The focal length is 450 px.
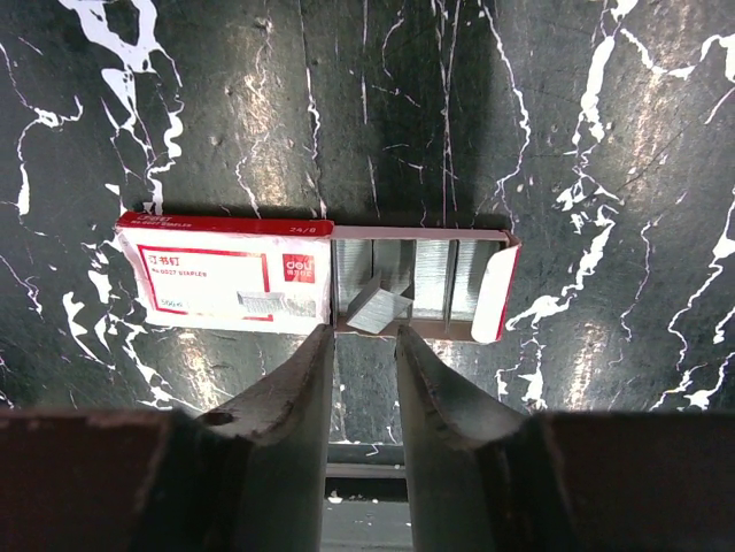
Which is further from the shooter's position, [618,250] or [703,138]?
[618,250]

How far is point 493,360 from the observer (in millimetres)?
173

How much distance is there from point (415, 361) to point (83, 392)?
0.560 feet

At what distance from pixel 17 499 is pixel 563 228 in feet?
0.465

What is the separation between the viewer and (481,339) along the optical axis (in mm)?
152

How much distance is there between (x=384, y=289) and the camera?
0.480 ft

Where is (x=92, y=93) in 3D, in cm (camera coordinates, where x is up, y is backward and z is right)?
(5.4, -12.8, -8.0)

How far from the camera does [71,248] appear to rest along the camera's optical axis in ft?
0.519

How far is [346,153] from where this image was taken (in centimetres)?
13.2

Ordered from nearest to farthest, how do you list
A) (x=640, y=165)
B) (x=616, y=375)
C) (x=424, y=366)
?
(x=424, y=366) → (x=640, y=165) → (x=616, y=375)

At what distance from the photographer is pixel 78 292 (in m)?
0.169

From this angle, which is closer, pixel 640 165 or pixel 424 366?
pixel 424 366

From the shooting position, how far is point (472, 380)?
0.587 ft

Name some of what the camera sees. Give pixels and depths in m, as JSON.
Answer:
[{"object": "red-and-white staple box", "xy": [224, 285], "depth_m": 0.147}]

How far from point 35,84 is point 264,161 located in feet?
0.223

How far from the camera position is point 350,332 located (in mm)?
158

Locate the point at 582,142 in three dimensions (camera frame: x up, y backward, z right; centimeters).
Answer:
(3.9, -12.6, 5.9)

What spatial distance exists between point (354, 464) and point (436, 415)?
0.529 feet
